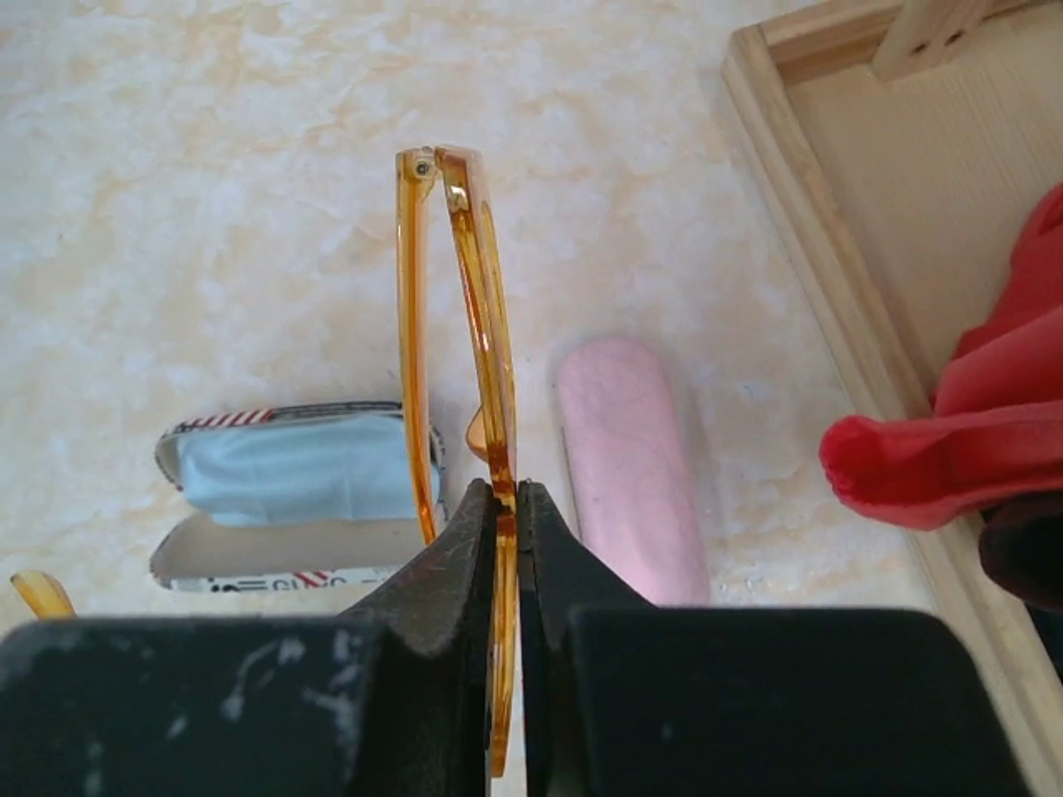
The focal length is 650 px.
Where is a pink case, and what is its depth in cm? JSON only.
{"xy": [628, 472], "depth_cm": 33.4}
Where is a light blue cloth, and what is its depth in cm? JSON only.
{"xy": [329, 469], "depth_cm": 36.1}
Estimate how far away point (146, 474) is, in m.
0.397
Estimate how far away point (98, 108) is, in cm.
45.5
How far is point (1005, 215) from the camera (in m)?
0.378
